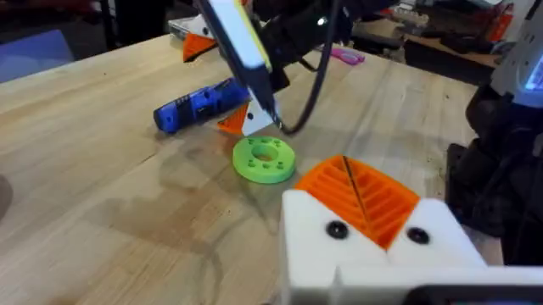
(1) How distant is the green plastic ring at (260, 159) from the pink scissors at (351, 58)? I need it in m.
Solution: 0.538 m.
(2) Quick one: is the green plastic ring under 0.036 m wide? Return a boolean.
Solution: False
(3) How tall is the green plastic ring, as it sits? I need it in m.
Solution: 0.021 m.
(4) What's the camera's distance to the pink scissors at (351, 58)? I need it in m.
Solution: 0.841 m.
